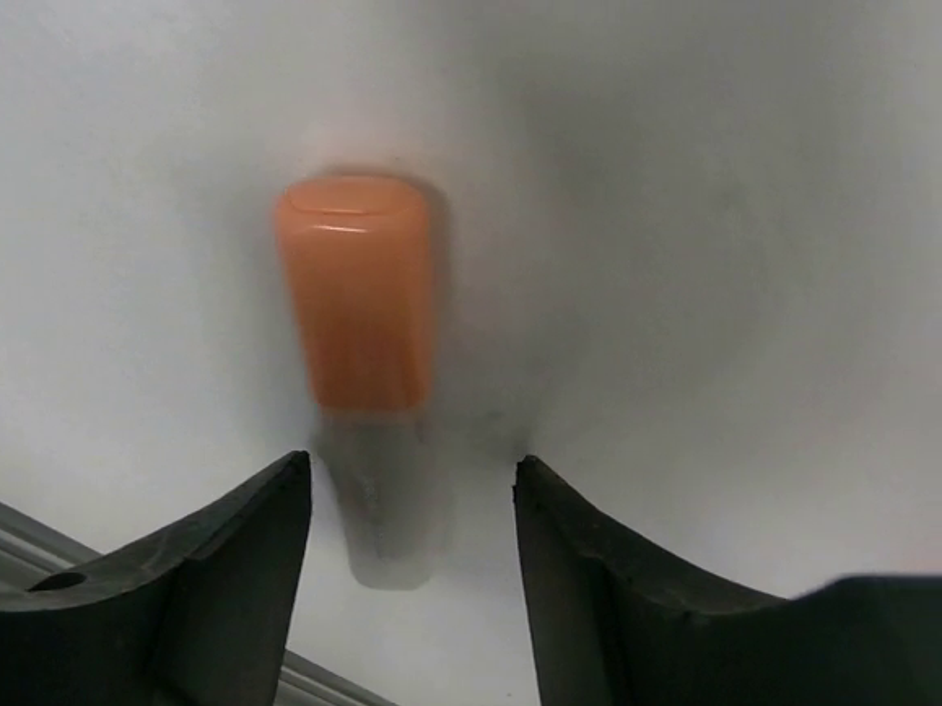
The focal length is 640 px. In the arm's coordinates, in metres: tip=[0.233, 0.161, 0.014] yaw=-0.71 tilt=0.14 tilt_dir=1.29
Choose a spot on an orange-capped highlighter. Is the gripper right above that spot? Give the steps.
Orange-capped highlighter: pixel (350, 231)
Where the gripper would land: (410, 467)
Offset right in the picture ≈ -0.005 m
Offset up in the picture ≈ 0.069 m
Picture right, in the arm's axes = (cos(yaw), sin(yaw)) = (cos(-0.71), sin(-0.71)) = (0.758, -0.652)
Picture up, in the arm's axes = (-sin(yaw), cos(yaw)) = (0.652, 0.758)
Move = offset right × picture right + offset up × picture up = -0.005 × (0.758, -0.652) + 0.069 × (0.652, 0.758) = (0.041, 0.056) m
New position = tip + move = (0.233, 0.161) + (0.041, 0.056) = (0.274, 0.217) m
Length of the move = √(0.041² + 0.056²) = 0.069 m
Lined up (within 0.02 m)? 0.069 ≥ 0.02, so no
